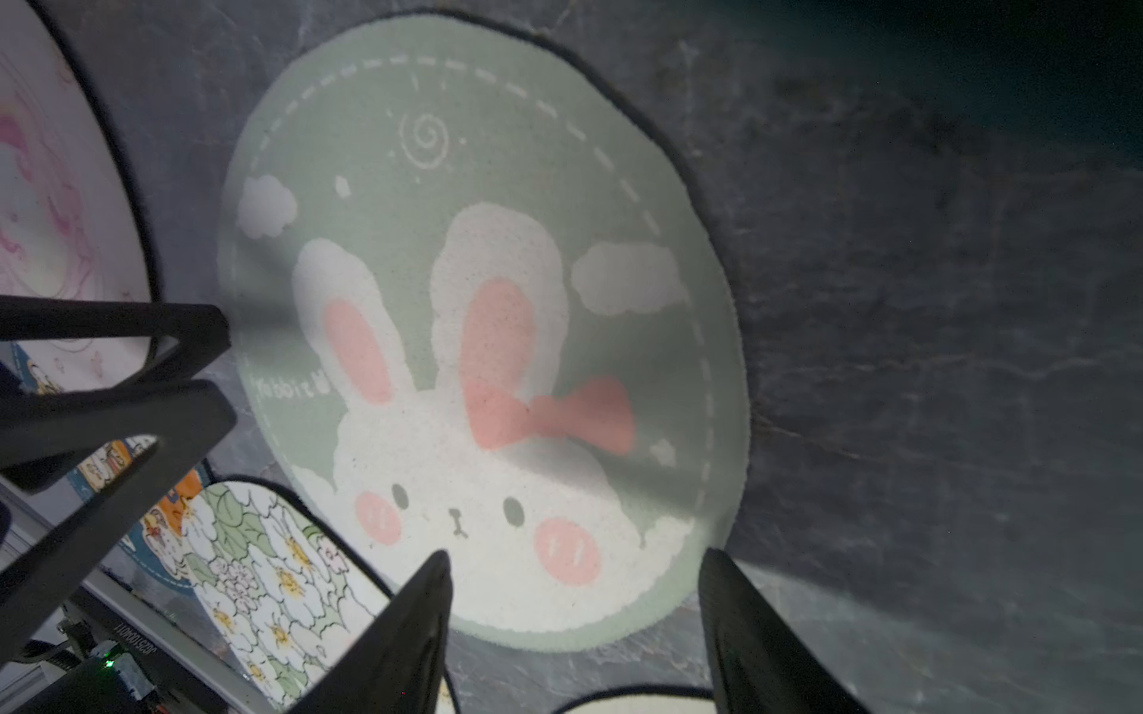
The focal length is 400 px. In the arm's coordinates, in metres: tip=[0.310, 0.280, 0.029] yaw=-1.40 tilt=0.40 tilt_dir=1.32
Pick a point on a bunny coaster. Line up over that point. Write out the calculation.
Bunny coaster: at (478, 296)
Going straight down, the gripper lands at: (595, 529)
Gap right in the picture ≈ -0.033 m
Gap up in the picture ≈ 0.058 m
Picture right, in the arm's axes = (cos(yaw), sin(yaw)) = (cos(-1.40), sin(-1.40)) = (0.170, -0.985)
Picture up, in the arm's axes = (-sin(yaw), cos(yaw)) = (0.985, 0.170)
Move = gap right × picture right + gap up × picture up = -0.033 × (0.170, -0.985) + 0.058 × (0.985, 0.170) = (0.052, 0.042) m
Goal = tip + move = (0.310, 0.280) + (0.052, 0.042) = (0.362, 0.322) m
Distance to move = √(0.052² + 0.042²) = 0.067 m
Lined up to begin with (within 0.02 m)? 0.067 ≥ 0.02, so no
